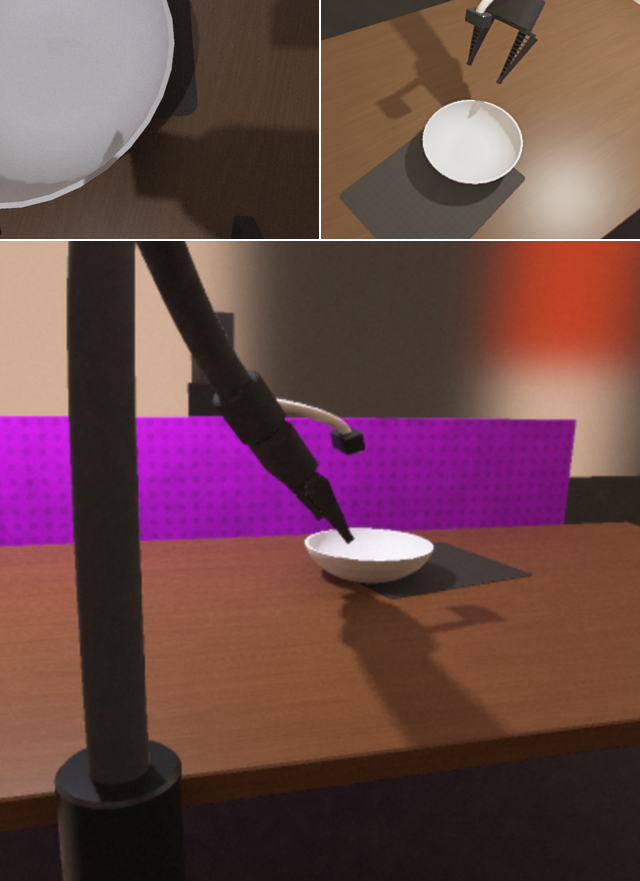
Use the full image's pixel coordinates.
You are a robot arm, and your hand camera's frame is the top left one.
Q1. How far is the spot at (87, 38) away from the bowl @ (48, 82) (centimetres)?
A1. approx. 4.6 cm

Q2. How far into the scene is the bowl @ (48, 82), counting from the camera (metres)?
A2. approx. 0.230 m

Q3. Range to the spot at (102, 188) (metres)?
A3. approx. 0.206 m

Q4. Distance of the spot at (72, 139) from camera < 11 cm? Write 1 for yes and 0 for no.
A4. 0

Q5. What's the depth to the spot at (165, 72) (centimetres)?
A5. approx. 17.2 cm

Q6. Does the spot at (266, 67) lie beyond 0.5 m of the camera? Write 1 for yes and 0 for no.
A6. 0

